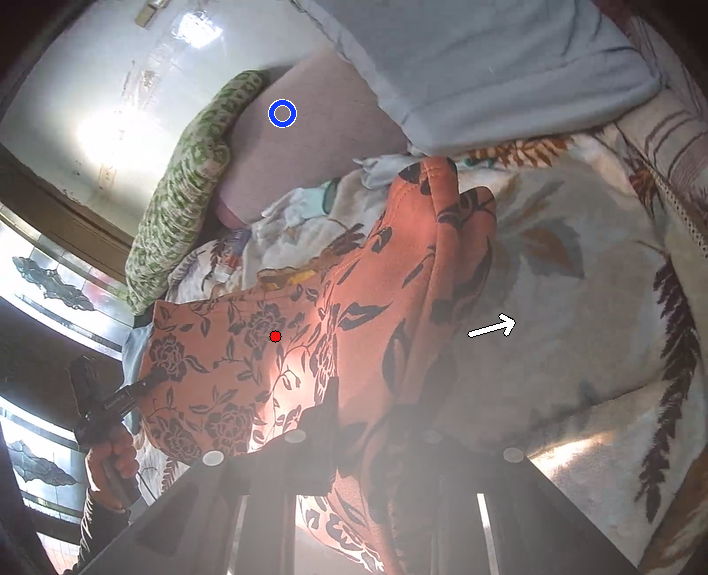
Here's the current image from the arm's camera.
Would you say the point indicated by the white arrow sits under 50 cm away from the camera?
Yes
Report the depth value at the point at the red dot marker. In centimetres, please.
26.1 cm
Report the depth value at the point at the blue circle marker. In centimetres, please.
36.9 cm
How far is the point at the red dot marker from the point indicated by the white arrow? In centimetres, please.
21.9 cm
